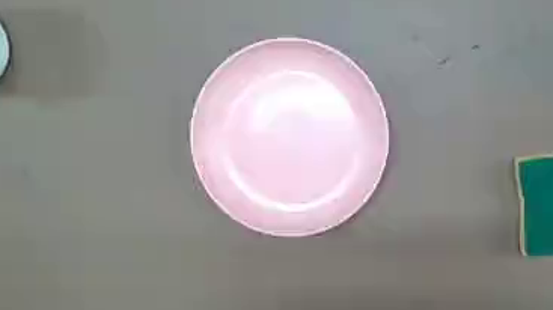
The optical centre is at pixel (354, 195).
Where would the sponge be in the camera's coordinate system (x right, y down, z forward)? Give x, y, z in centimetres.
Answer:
(19.8, -1.5, 58.1)
